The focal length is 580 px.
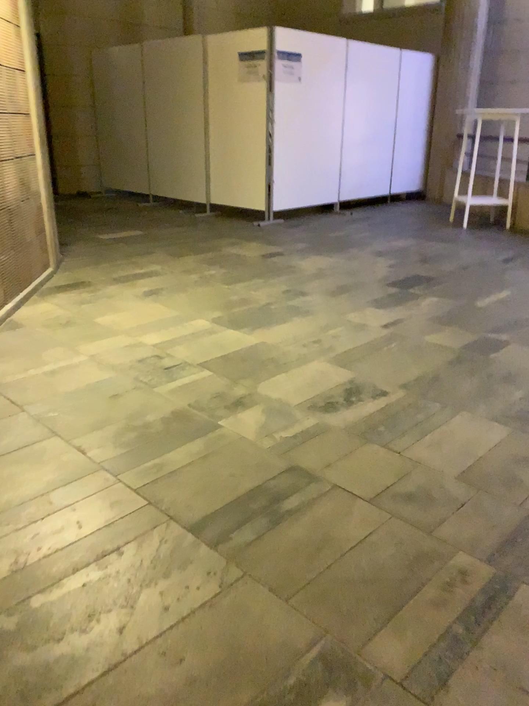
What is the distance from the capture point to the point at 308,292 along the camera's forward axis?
393cm

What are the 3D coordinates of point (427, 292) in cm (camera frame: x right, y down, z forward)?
(111, -36, 397)

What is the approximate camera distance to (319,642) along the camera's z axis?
4.10ft

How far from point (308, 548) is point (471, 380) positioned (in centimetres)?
136

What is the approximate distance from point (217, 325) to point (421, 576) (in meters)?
2.05

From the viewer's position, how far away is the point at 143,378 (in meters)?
2.56

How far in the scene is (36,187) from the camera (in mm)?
3555

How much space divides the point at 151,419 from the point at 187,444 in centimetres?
24

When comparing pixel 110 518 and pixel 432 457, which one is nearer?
pixel 110 518

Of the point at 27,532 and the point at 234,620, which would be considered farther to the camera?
the point at 27,532

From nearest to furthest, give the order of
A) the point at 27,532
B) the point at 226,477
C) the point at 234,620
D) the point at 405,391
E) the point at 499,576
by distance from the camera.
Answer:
the point at 234,620 < the point at 499,576 < the point at 27,532 < the point at 226,477 < the point at 405,391

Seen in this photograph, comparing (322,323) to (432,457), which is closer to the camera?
(432,457)

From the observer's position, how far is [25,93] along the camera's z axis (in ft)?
10.7

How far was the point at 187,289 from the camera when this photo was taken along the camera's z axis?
3.95 metres

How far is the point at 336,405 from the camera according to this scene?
235cm

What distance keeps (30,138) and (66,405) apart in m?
1.92

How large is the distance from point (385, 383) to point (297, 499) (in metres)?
0.96

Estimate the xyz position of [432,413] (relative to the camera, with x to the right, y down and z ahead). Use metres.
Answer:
(0.66, 0.27, 2.28)

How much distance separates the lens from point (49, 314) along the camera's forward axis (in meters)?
3.39

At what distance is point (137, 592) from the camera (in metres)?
1.38

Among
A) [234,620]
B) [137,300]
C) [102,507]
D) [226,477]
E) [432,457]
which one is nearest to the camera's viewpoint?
[234,620]

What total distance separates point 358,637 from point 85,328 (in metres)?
2.36

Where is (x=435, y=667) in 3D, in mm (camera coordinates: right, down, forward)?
(353, 660, 1199)
